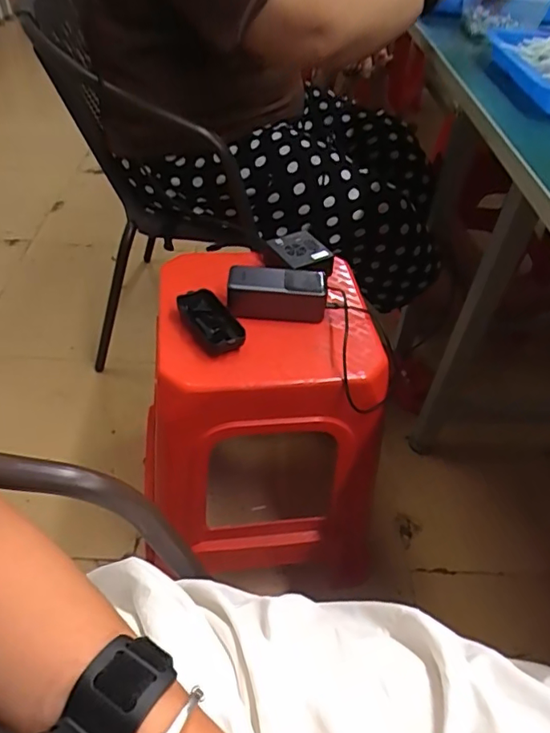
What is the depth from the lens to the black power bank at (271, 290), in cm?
74.6
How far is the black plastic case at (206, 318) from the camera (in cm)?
71.0
